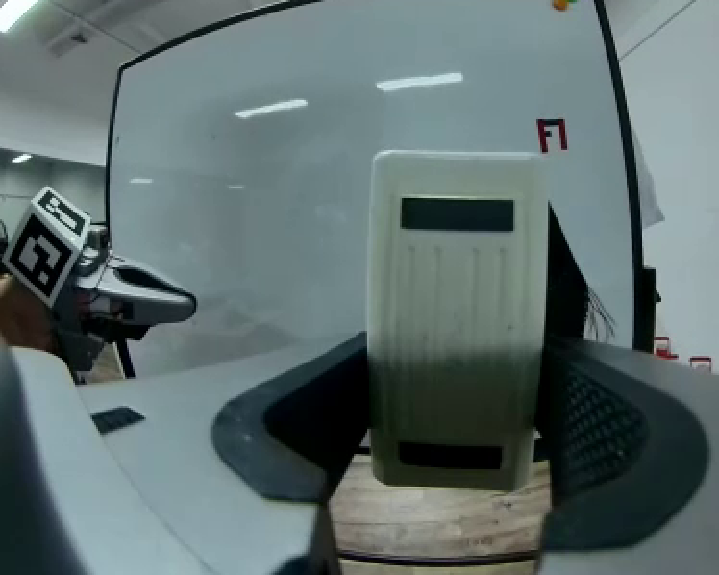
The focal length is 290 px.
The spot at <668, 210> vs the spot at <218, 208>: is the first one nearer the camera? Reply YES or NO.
NO

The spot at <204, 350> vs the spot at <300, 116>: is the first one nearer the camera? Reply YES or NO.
NO

